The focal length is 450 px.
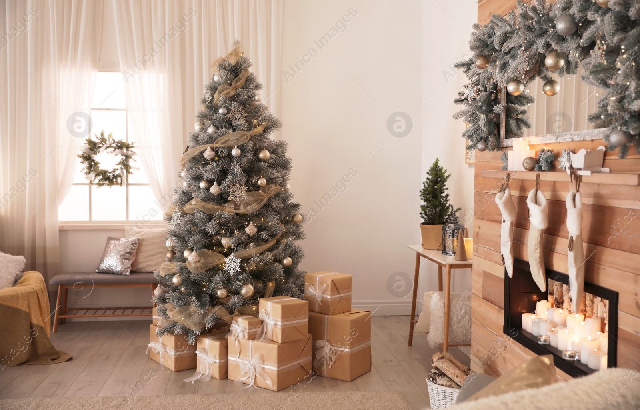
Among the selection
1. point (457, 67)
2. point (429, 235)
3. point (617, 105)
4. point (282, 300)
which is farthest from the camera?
point (429, 235)

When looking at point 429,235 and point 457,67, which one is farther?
point 429,235

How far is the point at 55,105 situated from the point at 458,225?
350cm

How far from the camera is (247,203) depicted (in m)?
2.86

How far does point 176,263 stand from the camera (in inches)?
117

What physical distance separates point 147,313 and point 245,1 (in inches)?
112

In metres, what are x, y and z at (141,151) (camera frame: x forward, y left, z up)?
(3.96, 1.58, 0.48)

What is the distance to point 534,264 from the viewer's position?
6.10ft

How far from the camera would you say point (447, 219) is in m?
3.29

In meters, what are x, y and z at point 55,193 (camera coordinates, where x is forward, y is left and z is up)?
(3.92, 2.31, 0.10)

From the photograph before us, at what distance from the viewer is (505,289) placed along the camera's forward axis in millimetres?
2125

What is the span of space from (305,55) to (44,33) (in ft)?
7.44

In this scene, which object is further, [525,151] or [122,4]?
[122,4]

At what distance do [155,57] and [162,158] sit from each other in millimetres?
890

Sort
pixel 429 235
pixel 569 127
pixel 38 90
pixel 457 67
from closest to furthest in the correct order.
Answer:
pixel 569 127 → pixel 457 67 → pixel 429 235 → pixel 38 90

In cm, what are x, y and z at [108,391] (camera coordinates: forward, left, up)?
(260, 123, -108)

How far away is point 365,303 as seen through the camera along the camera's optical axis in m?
4.25

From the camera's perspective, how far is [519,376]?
1062 mm

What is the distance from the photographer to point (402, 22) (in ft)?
13.7

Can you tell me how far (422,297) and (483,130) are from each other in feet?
7.59

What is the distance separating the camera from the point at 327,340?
2.83 meters

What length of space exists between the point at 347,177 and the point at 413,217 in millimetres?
740

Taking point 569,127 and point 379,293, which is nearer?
point 569,127
